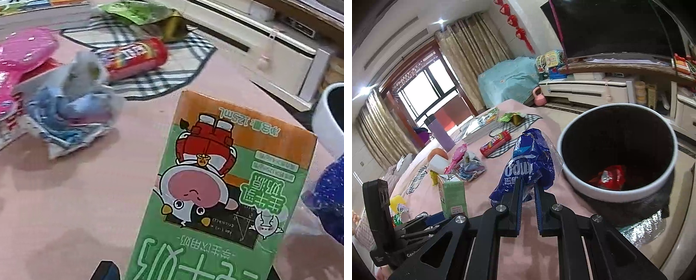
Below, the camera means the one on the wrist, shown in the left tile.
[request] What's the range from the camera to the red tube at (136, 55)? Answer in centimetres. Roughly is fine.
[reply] 27 centimetres
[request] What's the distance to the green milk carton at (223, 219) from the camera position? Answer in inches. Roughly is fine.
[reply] 4 inches
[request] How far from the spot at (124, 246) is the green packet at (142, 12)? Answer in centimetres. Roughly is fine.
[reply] 30 centimetres
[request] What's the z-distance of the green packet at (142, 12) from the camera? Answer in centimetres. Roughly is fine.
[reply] 36 centimetres
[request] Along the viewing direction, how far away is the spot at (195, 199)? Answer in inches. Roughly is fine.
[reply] 4 inches
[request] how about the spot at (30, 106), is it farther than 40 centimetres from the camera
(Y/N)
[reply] N
